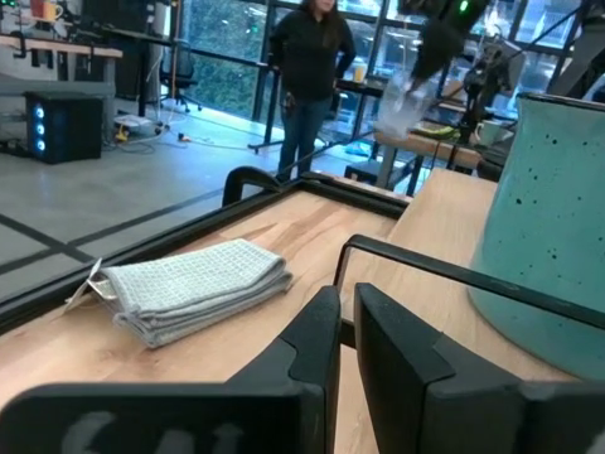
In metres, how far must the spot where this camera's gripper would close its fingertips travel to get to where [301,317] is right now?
0.03

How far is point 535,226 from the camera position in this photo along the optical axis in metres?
0.17

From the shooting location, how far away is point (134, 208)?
269.1 centimetres

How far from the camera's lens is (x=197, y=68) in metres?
5.04

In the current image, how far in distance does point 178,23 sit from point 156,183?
242.6 cm

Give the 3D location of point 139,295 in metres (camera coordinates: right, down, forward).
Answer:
(-0.143, 0.060, 0.358)

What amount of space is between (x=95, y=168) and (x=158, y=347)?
3320mm

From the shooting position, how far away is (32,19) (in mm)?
3037

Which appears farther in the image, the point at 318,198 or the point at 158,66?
the point at 158,66

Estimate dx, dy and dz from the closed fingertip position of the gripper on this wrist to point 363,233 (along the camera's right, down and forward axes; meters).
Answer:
(0.090, -0.009, 0.565)

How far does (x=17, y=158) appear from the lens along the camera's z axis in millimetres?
3118

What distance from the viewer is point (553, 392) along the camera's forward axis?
0.112 ft

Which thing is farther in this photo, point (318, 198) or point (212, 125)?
point (212, 125)

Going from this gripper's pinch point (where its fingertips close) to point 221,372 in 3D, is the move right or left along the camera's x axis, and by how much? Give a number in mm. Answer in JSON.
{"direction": "left", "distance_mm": 77}

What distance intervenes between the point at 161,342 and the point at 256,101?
16.043 ft

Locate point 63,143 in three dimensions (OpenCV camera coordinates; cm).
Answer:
(-182.5, -64.1, 312.2)

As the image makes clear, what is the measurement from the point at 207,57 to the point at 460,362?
5.45 meters

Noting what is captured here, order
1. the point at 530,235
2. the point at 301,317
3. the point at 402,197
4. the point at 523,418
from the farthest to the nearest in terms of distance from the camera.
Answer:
1. the point at 402,197
2. the point at 530,235
3. the point at 301,317
4. the point at 523,418

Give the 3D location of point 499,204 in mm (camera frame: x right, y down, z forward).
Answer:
(93, -10, 191)

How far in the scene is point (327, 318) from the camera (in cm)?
8.2

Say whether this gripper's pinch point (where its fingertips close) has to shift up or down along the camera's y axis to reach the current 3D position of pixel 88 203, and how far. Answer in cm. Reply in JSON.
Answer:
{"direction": "up", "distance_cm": 17.0}

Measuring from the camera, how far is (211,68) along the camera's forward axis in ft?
16.38

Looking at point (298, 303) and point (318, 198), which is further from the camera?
point (318, 198)

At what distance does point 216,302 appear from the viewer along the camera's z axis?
0.38 m

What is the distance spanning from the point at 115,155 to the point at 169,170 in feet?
1.72

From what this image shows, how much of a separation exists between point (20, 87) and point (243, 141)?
225.9 cm

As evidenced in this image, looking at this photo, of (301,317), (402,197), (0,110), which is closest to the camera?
(301,317)
